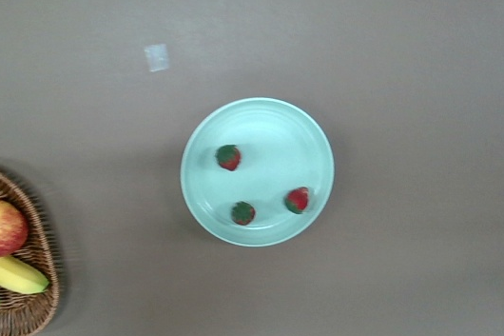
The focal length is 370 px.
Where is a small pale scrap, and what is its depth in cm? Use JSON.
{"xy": [157, 53], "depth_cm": 45.1}
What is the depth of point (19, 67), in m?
0.45
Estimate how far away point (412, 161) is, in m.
0.49
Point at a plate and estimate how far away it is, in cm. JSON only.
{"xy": [283, 146], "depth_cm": 48.3}
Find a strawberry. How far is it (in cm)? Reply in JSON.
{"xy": [228, 155], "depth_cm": 45.8}
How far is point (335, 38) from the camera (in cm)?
44.7
